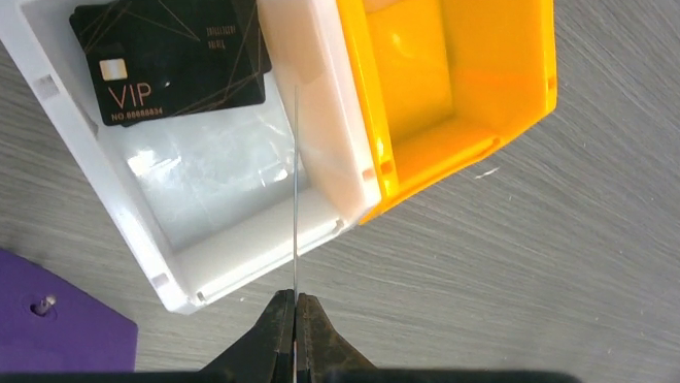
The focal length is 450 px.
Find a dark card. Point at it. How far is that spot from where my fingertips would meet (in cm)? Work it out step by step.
Where the fingertips would meet: at (291, 297), depth ≈ 14.9 cm
Dark card: at (171, 44), depth ≈ 21.5 cm
Forward = object depth - fingertip depth = 21.5 - 14.9 = 6.6 cm
Right of the fingertips ≈ -6.0 cm
Down from the fingertips ≈ -11.4 cm
Distance = sqrt(forward^2 + right^2 + down^2) = sqrt(6.6^2 + (-6.0)^2 + (-11.4)^2) = 14.5 cm
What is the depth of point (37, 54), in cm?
14.6
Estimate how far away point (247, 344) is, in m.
0.095
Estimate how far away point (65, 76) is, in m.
0.163
